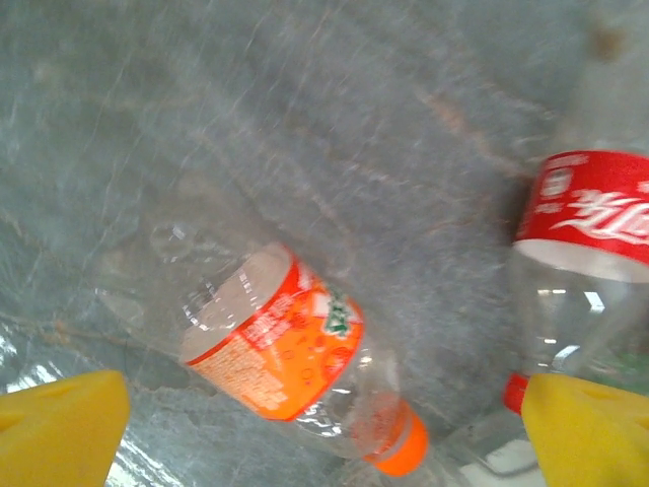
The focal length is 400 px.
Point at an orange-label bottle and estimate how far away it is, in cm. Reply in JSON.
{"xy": [290, 351], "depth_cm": 13.5}
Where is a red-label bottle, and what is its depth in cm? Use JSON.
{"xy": [583, 218], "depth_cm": 17.4}
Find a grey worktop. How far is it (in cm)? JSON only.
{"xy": [304, 122], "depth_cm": 18.9}
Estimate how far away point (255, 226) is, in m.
0.18
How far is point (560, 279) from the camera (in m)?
0.18
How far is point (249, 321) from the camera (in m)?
0.13
